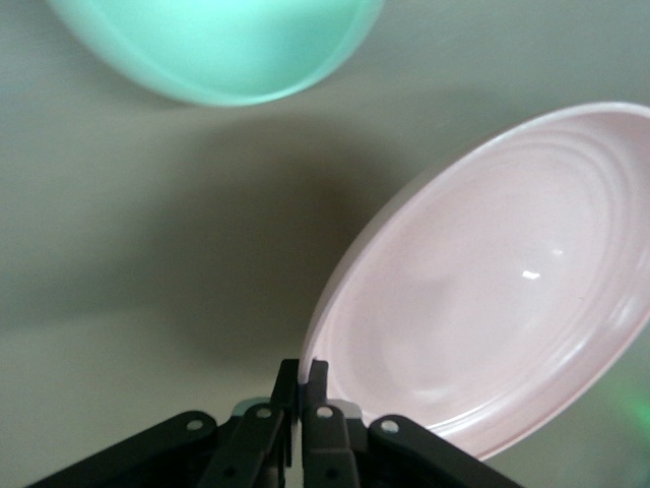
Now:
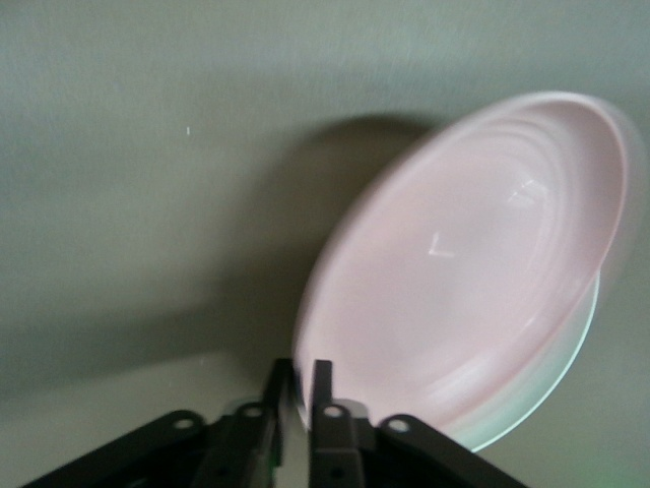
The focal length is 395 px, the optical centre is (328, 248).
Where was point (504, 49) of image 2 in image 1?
[635, 58]
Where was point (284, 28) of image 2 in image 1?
[514, 57]
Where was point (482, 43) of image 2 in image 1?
[622, 55]
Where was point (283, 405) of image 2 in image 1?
on the gripper
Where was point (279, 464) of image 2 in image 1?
on the gripper
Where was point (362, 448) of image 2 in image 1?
on the gripper
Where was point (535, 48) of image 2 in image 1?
out of view
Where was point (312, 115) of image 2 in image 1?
[518, 110]
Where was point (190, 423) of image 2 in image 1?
on the gripper
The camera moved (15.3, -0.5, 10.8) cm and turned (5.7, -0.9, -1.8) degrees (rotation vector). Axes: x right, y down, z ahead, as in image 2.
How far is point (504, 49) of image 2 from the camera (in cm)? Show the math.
In image 1: (635, 58)
Lens distortion: small
Corrected for the turn = (635, 58) rotated by (-5.7, 0.9, 1.8) degrees = (637, 112)
Disparity in x = 637 - 504 = 133 px
Pixels from centre = 637 - 328 = 309 px
Depth = (focal length · move right - pixels from centre · move ahead) / disparity = (395 · 15.3 - 309 · 10.8) / 133 = (6043.5 - 3337.2) / 133 = 2706.3 / 133 = 20.3 cm
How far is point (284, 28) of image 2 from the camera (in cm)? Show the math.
In image 1: (514, 57)
Lens distortion: small
Corrected for the turn = (514, 57) rotated by (-5.7, 0.9, 1.8) degrees = (519, 108)
Disparity in x = 519 - 284 = 235 px
Pixels from centre = 519 - 328 = 191 px
Depth = (focal length · move right - pixels from centre · move ahead) / disparity = (395 · 15.3 - 191 · 10.8) / 235 = (6043.5 - 2062.8) / 235 = 3980.7 / 235 = 16.9 cm
